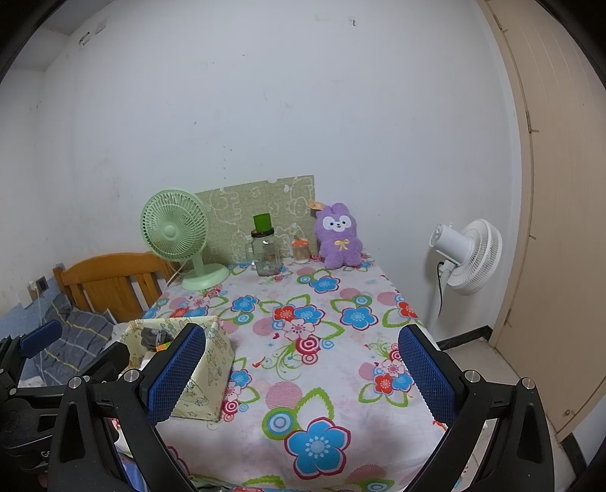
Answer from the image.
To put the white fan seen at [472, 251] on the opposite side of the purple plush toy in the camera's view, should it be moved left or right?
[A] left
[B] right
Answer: [A]
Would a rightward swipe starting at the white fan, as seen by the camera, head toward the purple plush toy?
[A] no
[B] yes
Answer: [A]
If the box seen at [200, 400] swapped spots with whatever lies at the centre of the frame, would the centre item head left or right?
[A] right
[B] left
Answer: [B]
